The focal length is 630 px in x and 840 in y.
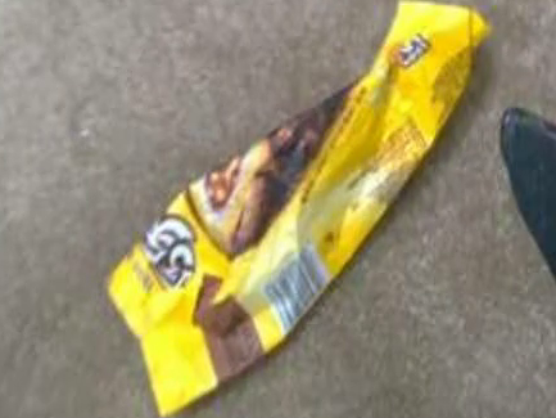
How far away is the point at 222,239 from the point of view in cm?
30.9

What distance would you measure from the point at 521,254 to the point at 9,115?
27.7cm

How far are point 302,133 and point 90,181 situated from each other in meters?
0.12

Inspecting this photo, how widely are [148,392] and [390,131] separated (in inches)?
6.08

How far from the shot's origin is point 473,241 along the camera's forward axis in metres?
0.31

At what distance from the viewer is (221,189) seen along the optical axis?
312 millimetres

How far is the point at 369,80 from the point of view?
0.32 m

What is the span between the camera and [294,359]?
0.31 meters

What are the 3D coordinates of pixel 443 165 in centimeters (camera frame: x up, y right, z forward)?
(1.7, 7.9, 31.9)

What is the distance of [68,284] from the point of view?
0.33 meters

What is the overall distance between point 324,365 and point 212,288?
6.0 centimetres

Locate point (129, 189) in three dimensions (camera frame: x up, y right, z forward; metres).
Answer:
(0.008, -0.082, 0.337)

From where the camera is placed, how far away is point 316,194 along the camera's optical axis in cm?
30.8

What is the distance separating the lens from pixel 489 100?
1.052 ft

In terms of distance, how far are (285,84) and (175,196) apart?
0.243 ft

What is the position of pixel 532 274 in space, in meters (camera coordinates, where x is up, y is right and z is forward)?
(-0.021, 0.113, 0.305)

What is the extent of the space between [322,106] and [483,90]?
0.08 m

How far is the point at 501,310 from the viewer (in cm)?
30.5
